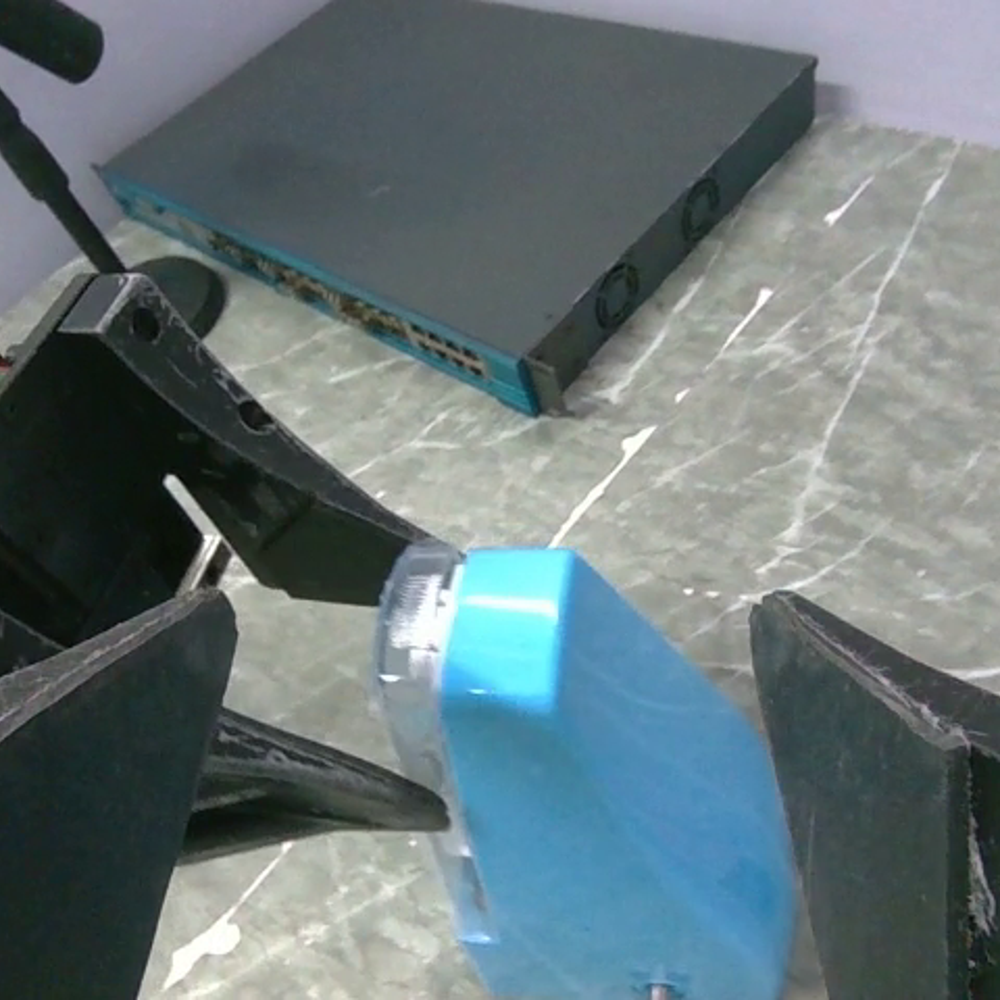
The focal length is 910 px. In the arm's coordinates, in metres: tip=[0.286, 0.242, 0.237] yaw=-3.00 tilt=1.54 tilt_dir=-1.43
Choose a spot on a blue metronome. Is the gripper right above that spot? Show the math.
Blue metronome: at (615, 844)
Going straight down, the gripper lands at: (543, 706)
Gap right in the image ≈ 0.004 m
Gap up in the image ≈ -0.012 m
Image right, in the arm's axes = (cos(yaw), sin(yaw)) = (cos(-3.00), sin(-3.00)) = (-0.990, -0.141)
Image up, in the arm's axes = (-sin(yaw), cos(yaw)) = (0.141, -0.990)
Move = gap right × image right + gap up × image up = 0.004 × (-0.990, -0.141) + (-0.012) × (0.141, -0.990) = (-0.006, 0.011) m
Goal = tip + move = (0.286, 0.242) + (-0.006, 0.011) = (0.280, 0.253) m
Length of the move = √((-0.006)² + 0.011²) = 0.013 m
Lined up (within 0.02 m)? 0.013 < 0.02, so yes
